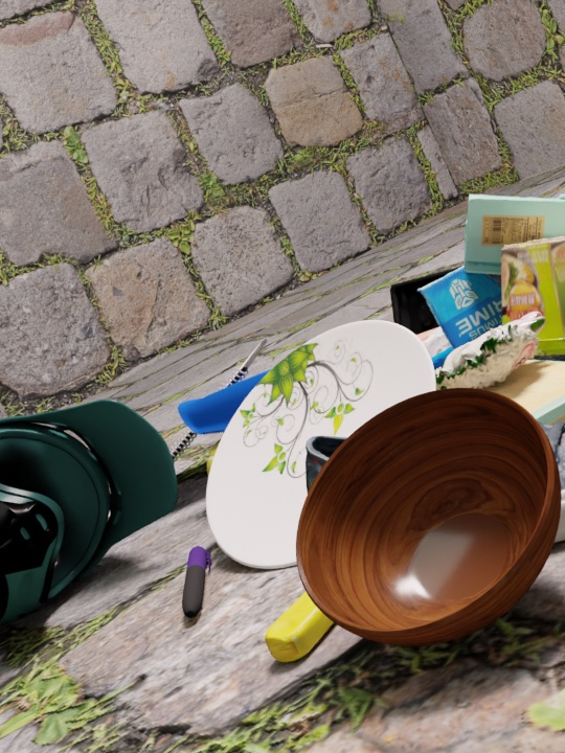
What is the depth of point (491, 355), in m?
0.732
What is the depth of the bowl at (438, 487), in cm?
51.2
